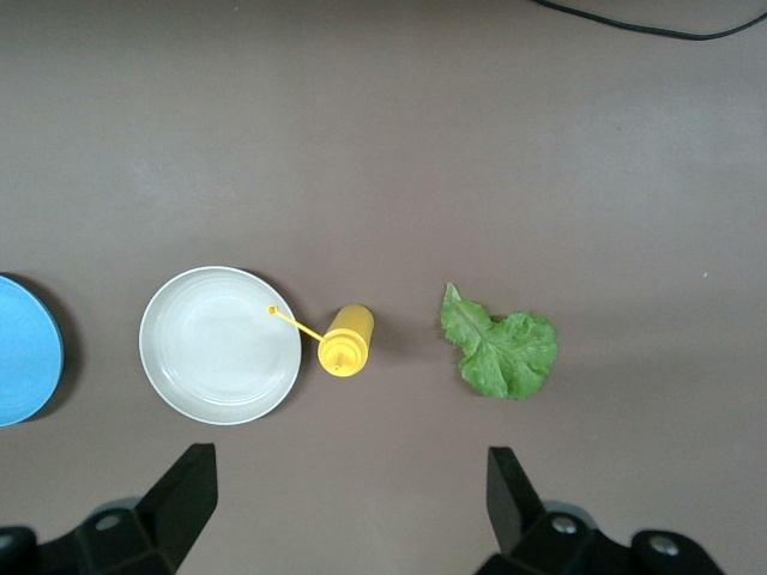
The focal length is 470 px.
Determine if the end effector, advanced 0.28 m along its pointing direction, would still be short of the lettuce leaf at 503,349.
yes

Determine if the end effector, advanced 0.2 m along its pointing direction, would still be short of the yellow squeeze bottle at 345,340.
yes

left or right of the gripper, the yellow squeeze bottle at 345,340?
left

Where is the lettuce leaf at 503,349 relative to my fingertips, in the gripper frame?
right by 6.2 in / down by 2.3 in / forward by 15.6 in

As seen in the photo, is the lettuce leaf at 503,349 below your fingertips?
no

